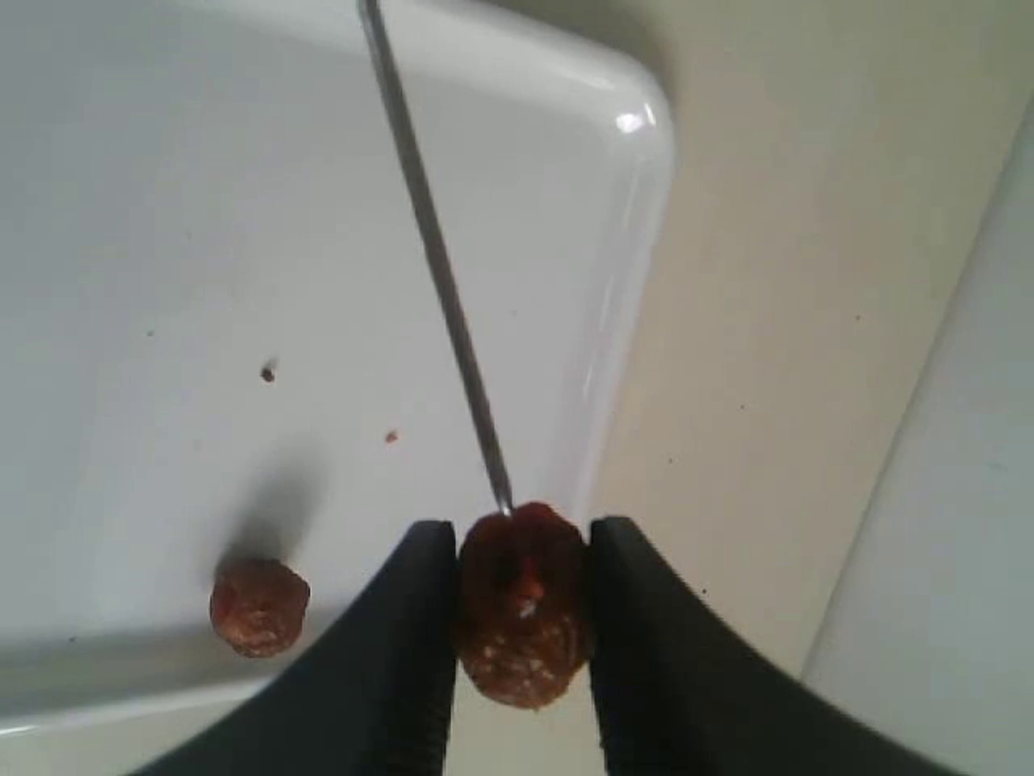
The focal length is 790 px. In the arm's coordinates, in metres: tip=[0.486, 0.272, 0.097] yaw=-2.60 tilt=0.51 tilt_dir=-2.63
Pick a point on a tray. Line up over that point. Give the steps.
Tray: pixel (205, 222)
Where the gripper would land: (524, 579)
Gap right in the picture ≈ -0.021 m
Gap up in the picture ≈ 0.033 m
Picture right, in the arm's axes = (cos(yaw), sin(yaw)) = (cos(-2.60), sin(-2.60)) = (-0.857, -0.516)
Picture up, in the arm's axes = (-sin(yaw), cos(yaw)) = (0.516, -0.857)
Move = gap right × picture right + gap up × picture up = -0.021 × (-0.857, -0.516) + 0.033 × (0.516, -0.857) = (0.035, -0.017) m
Target = tip + move = (0.486, 0.272) + (0.035, -0.017) = (0.521, 0.255) m
Length of the move = √(0.035² + (-0.017)²) = 0.039 m
Already lined up (within 0.02 m)? 0.039 ≥ 0.02, so no
